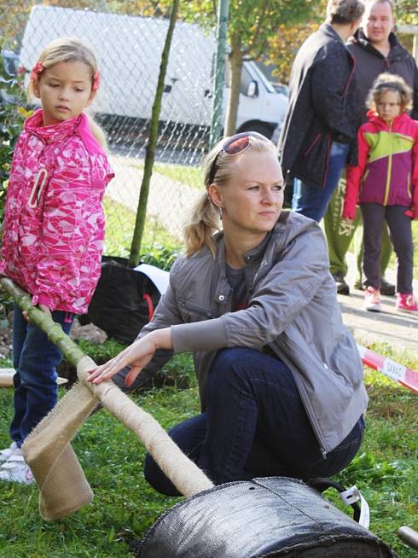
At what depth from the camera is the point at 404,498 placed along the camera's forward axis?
387cm

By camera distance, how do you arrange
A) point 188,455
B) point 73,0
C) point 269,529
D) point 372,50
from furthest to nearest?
1. point 73,0
2. point 372,50
3. point 188,455
4. point 269,529

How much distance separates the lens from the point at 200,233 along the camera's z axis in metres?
3.29

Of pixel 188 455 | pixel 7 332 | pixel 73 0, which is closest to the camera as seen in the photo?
pixel 188 455

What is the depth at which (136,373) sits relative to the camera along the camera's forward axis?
3020 millimetres

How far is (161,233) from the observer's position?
9.08 m

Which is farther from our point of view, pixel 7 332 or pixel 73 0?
pixel 73 0

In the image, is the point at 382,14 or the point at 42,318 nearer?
the point at 42,318

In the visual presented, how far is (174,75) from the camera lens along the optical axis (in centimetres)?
1516

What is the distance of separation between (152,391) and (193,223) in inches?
82.5

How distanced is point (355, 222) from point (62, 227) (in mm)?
4206

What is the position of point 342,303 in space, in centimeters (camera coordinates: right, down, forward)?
(96, 17, 724)

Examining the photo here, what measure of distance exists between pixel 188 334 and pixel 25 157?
130 centimetres

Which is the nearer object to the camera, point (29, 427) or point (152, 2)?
point (29, 427)

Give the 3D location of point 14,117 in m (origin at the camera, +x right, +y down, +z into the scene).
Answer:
(-0.90, -0.75, 4.73)

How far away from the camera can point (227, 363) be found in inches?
117

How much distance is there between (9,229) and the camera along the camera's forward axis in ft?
13.0

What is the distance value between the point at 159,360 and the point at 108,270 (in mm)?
2548

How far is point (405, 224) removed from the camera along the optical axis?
22.9 ft

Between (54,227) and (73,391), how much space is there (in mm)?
897

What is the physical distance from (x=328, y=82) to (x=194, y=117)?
6403 mm

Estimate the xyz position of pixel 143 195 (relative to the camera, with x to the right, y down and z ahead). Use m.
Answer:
(-0.38, -0.49, 5.97)

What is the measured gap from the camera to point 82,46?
385 centimetres
